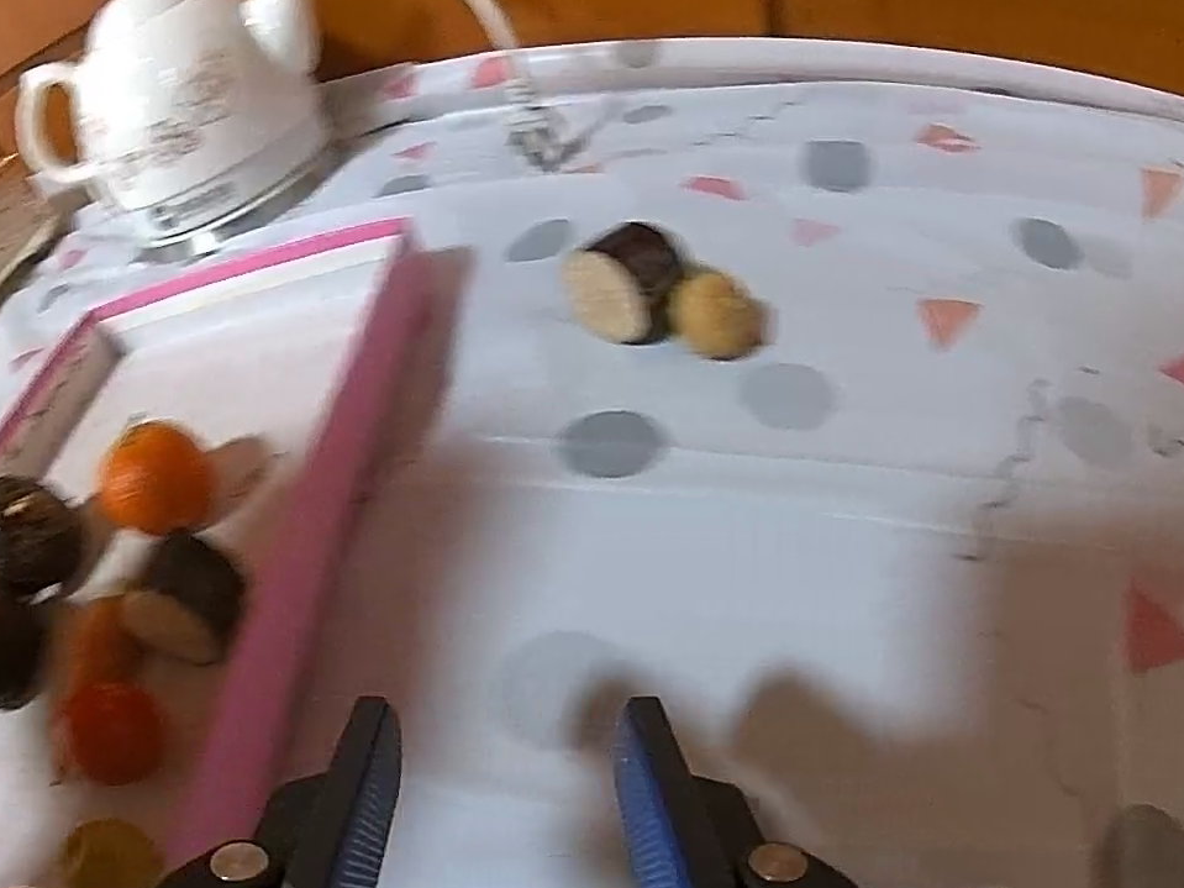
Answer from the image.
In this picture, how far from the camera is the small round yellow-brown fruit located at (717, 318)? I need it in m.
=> 0.227 m
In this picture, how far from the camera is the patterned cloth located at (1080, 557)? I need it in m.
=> 0.162 m
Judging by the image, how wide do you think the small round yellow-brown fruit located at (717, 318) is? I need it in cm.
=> 3.1 cm
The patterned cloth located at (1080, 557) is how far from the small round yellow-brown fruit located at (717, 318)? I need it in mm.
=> 132 mm
